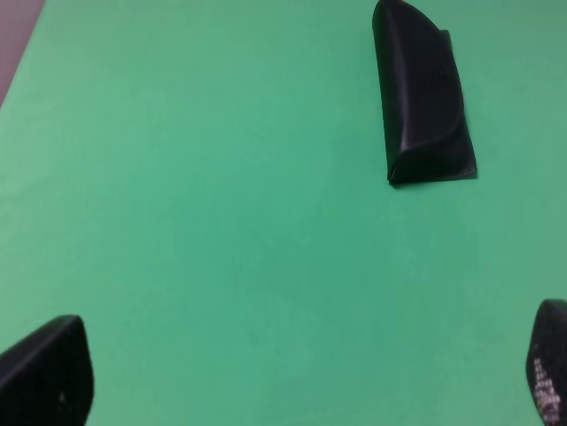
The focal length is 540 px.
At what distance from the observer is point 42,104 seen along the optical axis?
458 millimetres

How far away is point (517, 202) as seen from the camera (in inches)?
15.84

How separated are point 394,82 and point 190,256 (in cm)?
20.8

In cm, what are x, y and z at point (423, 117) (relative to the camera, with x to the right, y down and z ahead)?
(10.1, -7.4, 40.3)

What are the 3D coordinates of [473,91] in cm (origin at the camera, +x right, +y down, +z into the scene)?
(15.7, -10.5, 45.9)

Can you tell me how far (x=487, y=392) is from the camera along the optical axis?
0.33 meters

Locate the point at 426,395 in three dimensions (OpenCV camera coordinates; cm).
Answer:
(8.5, 10.9, 33.1)

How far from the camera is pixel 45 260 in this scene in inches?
15.15

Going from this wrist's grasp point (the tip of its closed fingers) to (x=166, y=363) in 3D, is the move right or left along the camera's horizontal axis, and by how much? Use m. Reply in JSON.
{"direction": "left", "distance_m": 0.081}

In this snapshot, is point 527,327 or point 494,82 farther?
point 494,82

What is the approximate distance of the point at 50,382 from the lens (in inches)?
4.12

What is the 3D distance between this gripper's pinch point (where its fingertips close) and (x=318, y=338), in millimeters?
234

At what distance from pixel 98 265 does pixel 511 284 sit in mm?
286

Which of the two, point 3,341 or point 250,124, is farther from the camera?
point 250,124

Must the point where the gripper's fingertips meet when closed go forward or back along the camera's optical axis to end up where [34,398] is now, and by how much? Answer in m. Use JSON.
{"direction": "back", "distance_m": 0.025}

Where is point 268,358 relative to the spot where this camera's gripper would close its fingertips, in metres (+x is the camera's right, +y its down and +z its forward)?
(-0.016, 0.061, 0.222)

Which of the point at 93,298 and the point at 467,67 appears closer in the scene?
the point at 93,298

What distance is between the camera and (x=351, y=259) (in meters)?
0.38

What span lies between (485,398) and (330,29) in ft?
1.11

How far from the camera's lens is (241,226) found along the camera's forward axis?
396 mm

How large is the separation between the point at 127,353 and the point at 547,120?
14.55 inches

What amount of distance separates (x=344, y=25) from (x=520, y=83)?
164 millimetres

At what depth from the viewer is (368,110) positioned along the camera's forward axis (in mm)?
449

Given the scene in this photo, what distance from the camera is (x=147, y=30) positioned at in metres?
0.50

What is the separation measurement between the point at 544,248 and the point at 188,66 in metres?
0.33
